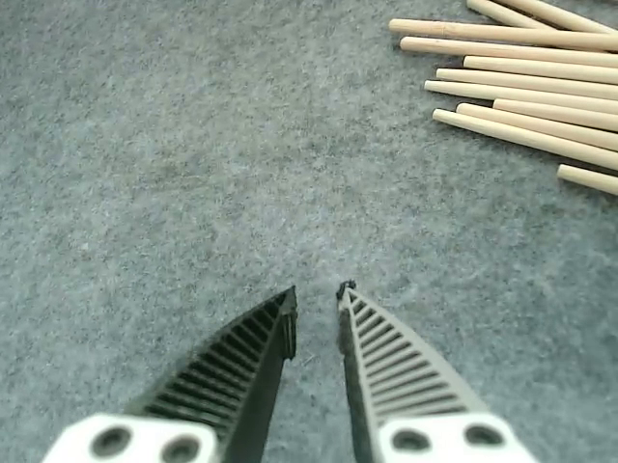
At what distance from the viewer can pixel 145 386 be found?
18.6 cm

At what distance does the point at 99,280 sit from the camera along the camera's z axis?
0.711 ft

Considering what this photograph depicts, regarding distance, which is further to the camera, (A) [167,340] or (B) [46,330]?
(B) [46,330]

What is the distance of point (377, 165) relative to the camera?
0.615 ft

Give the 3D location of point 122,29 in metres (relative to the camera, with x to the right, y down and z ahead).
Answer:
(-0.125, -0.135, 0.293)

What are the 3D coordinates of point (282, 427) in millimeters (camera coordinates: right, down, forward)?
(-10, 72, 160)

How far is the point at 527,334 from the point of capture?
0.145 metres

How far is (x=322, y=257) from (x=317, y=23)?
0.132 meters

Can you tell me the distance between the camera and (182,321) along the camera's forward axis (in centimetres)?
19.1

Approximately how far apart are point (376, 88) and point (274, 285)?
102 millimetres

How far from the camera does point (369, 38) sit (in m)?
0.216

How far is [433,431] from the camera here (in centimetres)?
7.7

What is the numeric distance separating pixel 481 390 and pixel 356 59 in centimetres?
15.6

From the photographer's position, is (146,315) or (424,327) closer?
(424,327)

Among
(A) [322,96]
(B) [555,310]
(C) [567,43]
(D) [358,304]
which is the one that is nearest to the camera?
(D) [358,304]

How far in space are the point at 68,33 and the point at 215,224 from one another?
0.721ft

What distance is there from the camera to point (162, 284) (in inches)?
7.98
